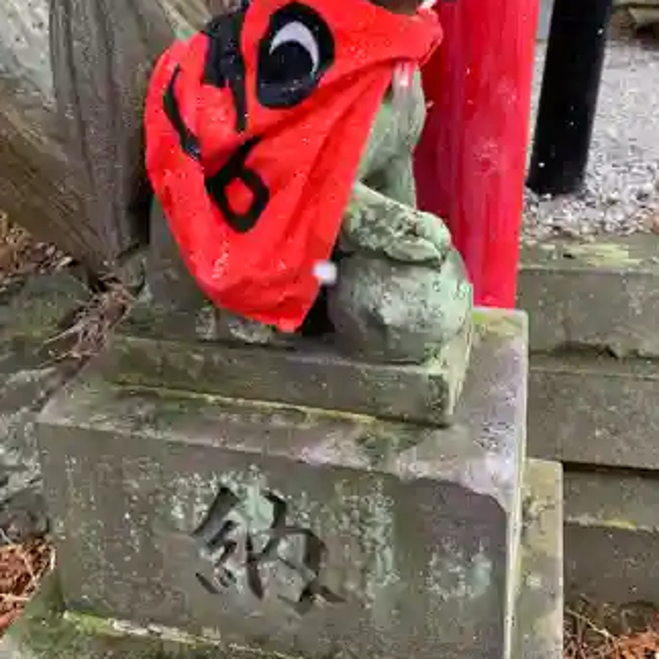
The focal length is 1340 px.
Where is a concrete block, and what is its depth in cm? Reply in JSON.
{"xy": [294, 376], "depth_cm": 162.3}
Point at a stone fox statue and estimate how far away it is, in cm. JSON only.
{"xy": [280, 107], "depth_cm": 146.7}
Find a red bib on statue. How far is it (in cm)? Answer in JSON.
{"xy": [272, 135], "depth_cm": 148.9}
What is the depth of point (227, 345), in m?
1.631
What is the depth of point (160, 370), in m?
1.670
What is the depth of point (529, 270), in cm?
247.6
